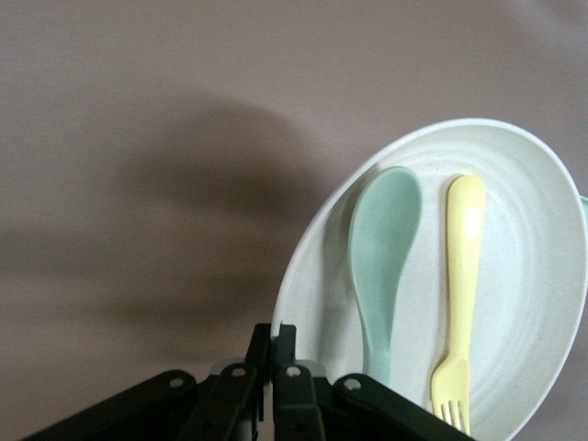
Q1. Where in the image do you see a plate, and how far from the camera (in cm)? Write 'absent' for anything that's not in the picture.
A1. (524, 304), 21.7 centimeters

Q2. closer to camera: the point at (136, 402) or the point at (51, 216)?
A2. The point at (136, 402).

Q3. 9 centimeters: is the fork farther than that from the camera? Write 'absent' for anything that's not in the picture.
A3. Yes.

